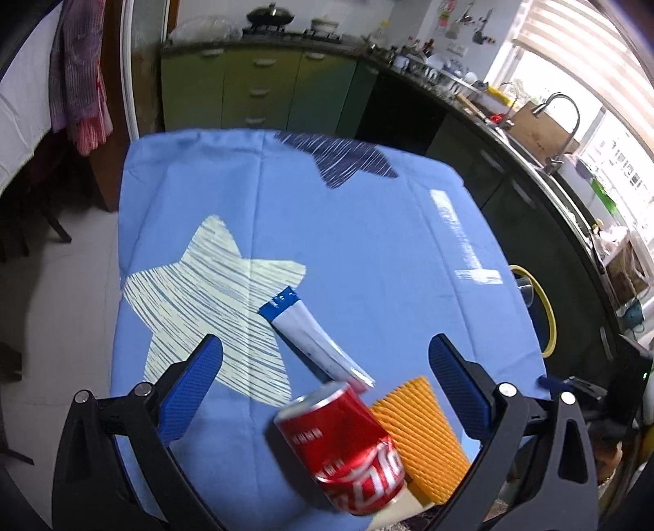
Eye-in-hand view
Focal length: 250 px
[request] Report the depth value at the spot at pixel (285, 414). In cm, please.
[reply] 15.3
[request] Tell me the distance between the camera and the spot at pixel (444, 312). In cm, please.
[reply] 29.5
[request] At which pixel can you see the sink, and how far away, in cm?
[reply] (523, 150), 85.9 cm
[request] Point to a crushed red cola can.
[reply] (347, 443)
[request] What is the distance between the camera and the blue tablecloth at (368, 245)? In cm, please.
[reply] 32.4
